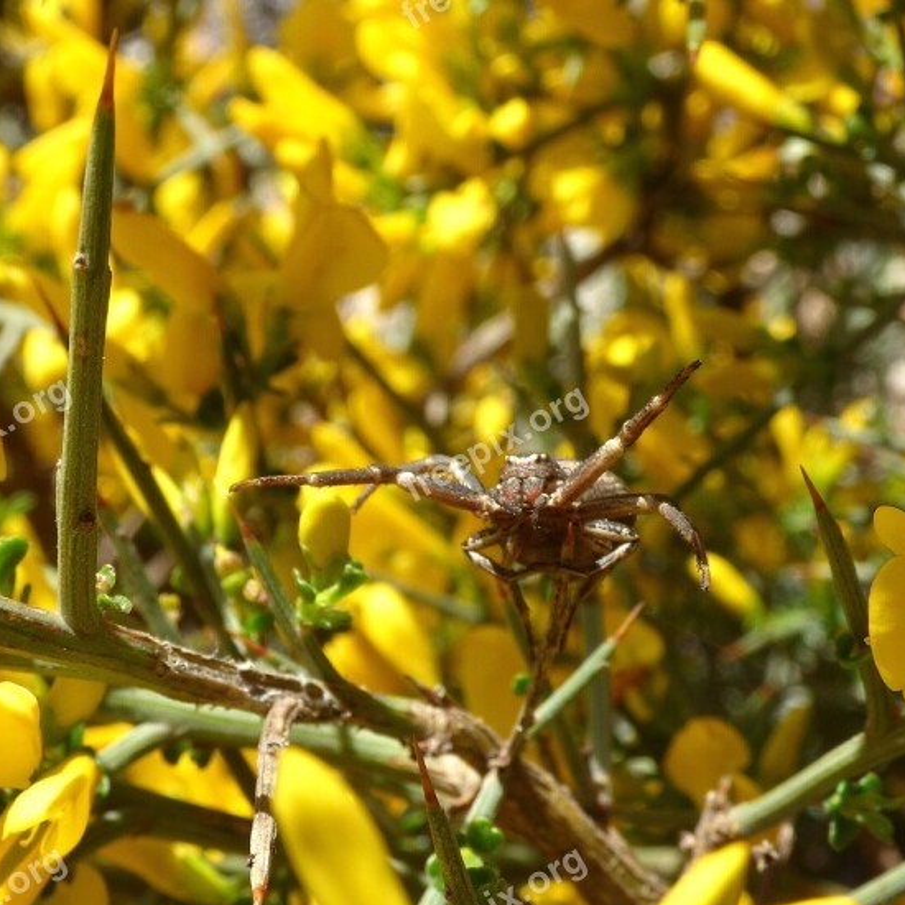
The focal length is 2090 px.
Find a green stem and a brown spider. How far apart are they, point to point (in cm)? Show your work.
Green stem: pixel (88, 379), depth ≈ 8.1 cm
Brown spider: pixel (535, 502), depth ≈ 8.9 cm
Difference across the image ≈ 1.8 cm
Depth difference = 8.9 - 8.1 = 0.8 cm
Total distance = sqrt(difference across the image^2 + depth difference^2) = sqrt(1.8^2 + 0.8^2) = 2.0 cm
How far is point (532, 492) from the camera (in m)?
0.090
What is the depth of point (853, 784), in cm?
10.3
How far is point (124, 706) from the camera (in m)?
0.101
